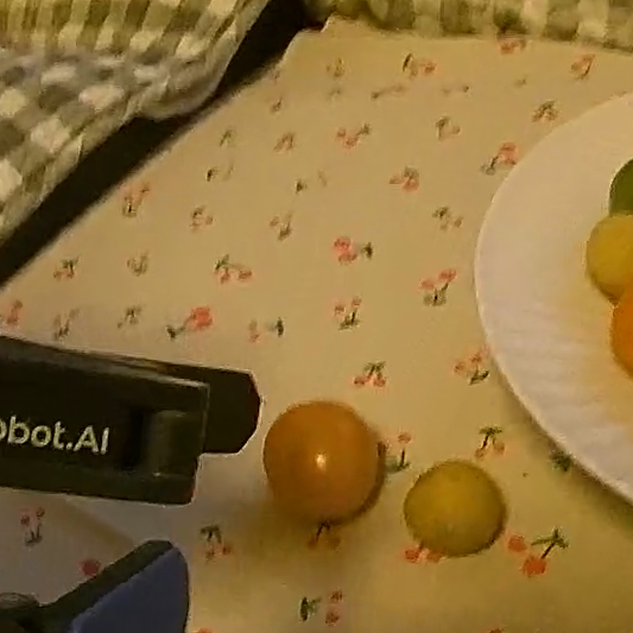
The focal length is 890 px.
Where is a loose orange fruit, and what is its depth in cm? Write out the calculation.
Pixel: (321, 462)
Edges: (324, 400), (324, 526)
Apparent size = 526 - 400 = 126 px
Actual size ≈ 3.5 cm
Distance = focal length × actual size / apparent size = 890 × 3.5 / 126 = 24.7 cm
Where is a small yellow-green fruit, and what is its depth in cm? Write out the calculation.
Pixel: (455, 508)
Edges: (407, 525), (502, 493)
Apparent size = √((502 - 407)² + (525 - 493)²) = 100 px
Actual size ≈ 2.7 cm
Distance = focal length × actual size / apparent size = 890 × 2.7 / 100 = 24.0 cm
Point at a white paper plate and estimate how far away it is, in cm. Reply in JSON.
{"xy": [530, 301], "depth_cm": 25.6}
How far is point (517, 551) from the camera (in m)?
0.24
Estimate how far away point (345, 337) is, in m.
0.30
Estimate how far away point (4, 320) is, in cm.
33.0
